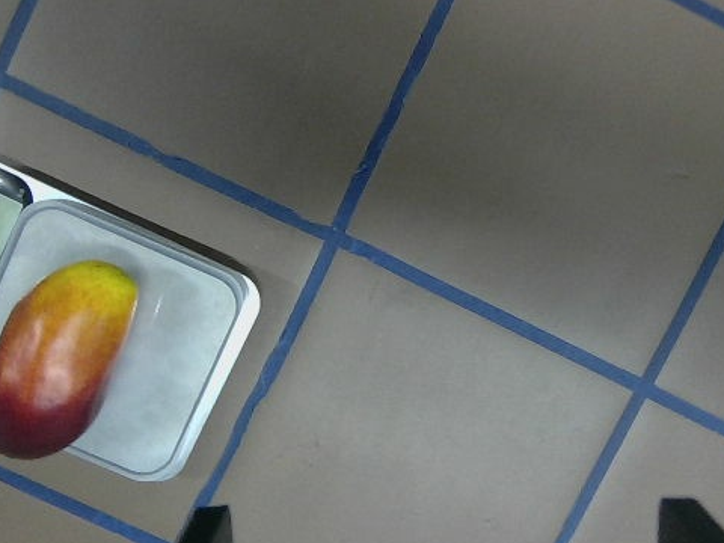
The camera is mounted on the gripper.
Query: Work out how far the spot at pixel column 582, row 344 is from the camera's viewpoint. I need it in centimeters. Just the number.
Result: 47.3
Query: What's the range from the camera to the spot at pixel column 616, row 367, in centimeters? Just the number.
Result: 47.4
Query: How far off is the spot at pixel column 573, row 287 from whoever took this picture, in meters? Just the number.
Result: 0.470
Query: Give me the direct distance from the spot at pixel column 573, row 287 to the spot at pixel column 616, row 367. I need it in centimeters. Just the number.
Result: 6.3
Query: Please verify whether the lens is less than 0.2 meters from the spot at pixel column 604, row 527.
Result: nope
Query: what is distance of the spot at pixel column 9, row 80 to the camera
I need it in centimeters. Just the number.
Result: 45.7
